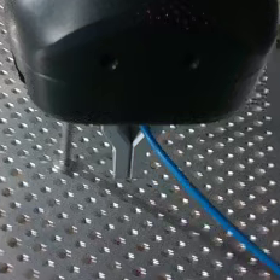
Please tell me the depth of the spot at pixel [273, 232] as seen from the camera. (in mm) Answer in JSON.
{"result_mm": 330}
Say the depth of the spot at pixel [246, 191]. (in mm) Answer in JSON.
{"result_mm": 349}
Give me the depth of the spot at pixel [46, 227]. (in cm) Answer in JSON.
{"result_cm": 29.0}
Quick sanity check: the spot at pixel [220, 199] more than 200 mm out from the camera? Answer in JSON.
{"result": true}
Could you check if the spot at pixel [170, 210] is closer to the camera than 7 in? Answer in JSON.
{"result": false}
